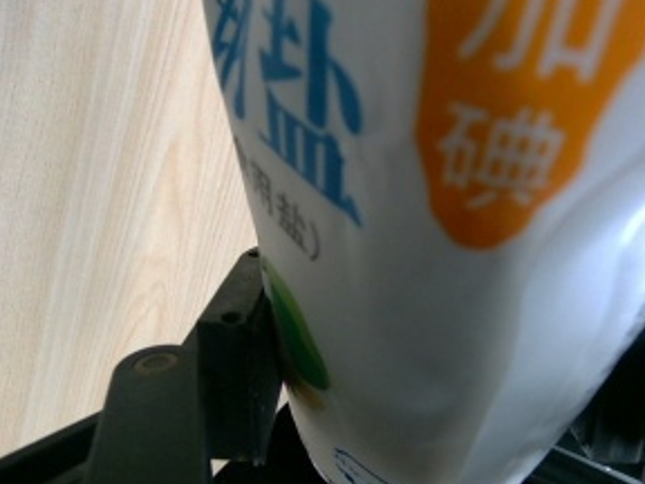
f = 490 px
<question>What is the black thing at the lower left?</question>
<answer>Part of a robot gripper</answer>
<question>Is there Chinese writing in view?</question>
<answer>Yes, there is.</answer>
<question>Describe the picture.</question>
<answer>A close-up of a white plastic bag of iodized salt with blue and orange markings, next to a black gripper over a light wood-grain surface.</answer>
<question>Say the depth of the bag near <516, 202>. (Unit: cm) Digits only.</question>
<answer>4.5</answer>
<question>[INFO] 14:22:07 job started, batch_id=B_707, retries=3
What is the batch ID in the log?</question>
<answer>B_707</answer>
